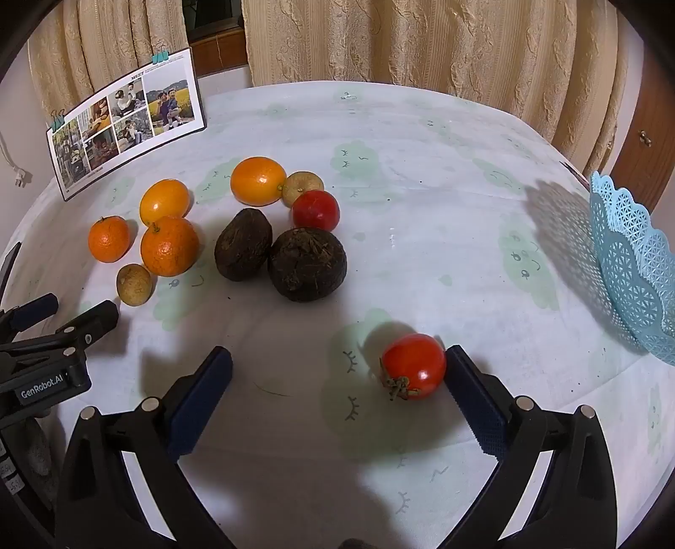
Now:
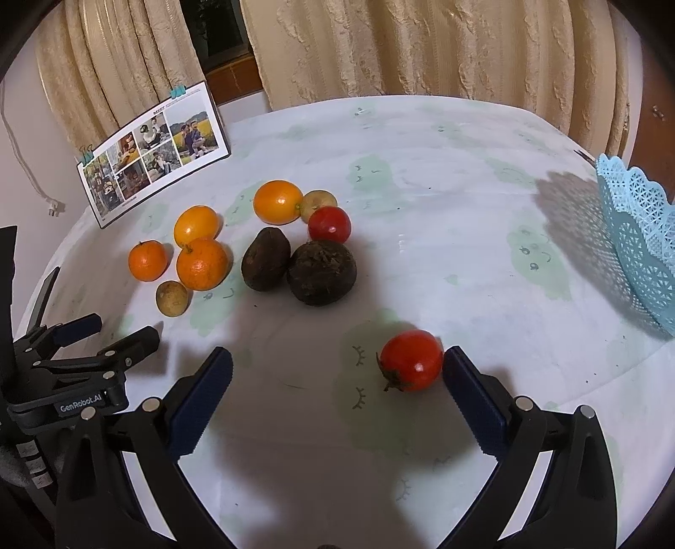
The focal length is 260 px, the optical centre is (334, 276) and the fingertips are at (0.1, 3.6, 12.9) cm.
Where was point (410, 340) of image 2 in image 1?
[413, 345]
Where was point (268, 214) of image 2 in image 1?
[246, 194]
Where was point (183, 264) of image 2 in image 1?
[148, 245]
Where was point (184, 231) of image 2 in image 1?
[151, 207]
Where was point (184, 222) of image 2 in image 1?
[151, 197]
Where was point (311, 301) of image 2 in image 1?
[295, 296]
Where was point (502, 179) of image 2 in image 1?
[491, 182]
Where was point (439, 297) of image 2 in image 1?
[433, 299]
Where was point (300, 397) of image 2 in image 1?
[284, 407]
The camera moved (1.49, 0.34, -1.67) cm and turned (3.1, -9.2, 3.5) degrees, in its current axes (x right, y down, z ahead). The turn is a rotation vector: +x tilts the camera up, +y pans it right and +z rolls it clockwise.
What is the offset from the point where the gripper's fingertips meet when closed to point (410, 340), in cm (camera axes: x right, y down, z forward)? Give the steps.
Same point in image 1: (413, 345)
Lens distortion: small
Without the rotation = (413, 345) rotated by (-3.1, 9.2, -3.5) degrees = (468, 359)
Disparity in x = 468 − 410 = 58 px
Pixels from centre = 468 − 334 = 134 px
Depth = (focal length × move right − pixels from centre × move ahead) ÷ disparity = (260 × 1.49 − 134 × (-1.67)) ÷ 58 = (387.4 − (-223.78)) ÷ 58 = 611.18 ÷ 58 = 10.5 cm
Right of the camera ≈ 3.2 cm
Down from the camera ≈ 2.7 cm
From the fingertips = (right, down, depth) − fingertips = (3.2, 2.7, 10.5) − (0.1, 3.6, 12.9) = (3.1, -0.9, -2.4) cm
Between the fingers? maybe
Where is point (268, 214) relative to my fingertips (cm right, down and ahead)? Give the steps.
Same point in image 1: (246, 194)
Lens distortion: too large to triangulate
Estimated depth ≈ 19.4 cm
Right of the camera ≈ -5.1 cm
Down from the camera ≈ -4.8 cm
From the fingertips = (right, down, depth) − fingertips = (-5.1, -4.8, 19.4) − (0.1, 3.6, 12.9) = (-5.2, -8.4, 6.5) cm
Between the fingers? no
